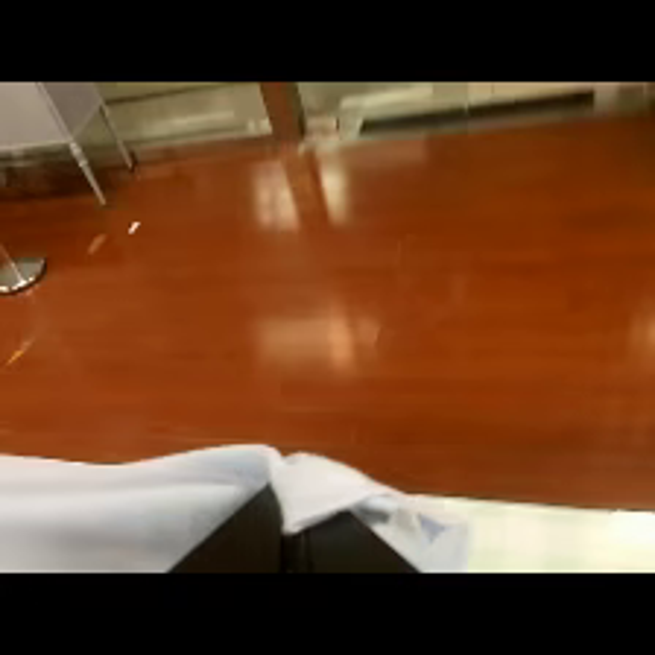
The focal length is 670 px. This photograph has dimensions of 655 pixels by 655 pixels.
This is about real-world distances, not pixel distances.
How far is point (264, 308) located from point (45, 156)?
0.882 meters

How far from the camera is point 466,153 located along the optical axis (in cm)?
126.0

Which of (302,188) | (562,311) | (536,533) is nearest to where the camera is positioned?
(536,533)

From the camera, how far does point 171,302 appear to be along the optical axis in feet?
3.844

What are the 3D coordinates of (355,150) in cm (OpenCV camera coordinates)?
(14.4, -43.5, 136.6)

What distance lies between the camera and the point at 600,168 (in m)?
1.130

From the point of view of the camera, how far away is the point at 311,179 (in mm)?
1334

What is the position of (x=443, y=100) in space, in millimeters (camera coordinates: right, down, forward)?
(325, -539, 1375)

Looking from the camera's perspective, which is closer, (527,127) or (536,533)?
(536,533)

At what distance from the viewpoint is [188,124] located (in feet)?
5.109

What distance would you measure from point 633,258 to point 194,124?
3.296 feet

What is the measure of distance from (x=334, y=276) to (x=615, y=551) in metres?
0.628

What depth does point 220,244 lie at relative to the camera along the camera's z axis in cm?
125.9

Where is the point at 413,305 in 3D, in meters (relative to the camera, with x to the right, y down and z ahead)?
(0.196, -0.089, 1.018)

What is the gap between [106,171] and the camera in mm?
1574

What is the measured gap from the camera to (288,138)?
1.459 metres

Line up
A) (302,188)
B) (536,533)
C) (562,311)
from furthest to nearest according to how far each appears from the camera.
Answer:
(302,188), (562,311), (536,533)

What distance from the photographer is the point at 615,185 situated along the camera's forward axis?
1092mm

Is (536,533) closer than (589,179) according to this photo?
Yes

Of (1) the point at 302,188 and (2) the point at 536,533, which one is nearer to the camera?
(2) the point at 536,533

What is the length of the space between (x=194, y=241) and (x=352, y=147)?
1.265 feet

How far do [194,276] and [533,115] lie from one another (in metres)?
0.717

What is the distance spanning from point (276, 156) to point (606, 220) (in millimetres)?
684
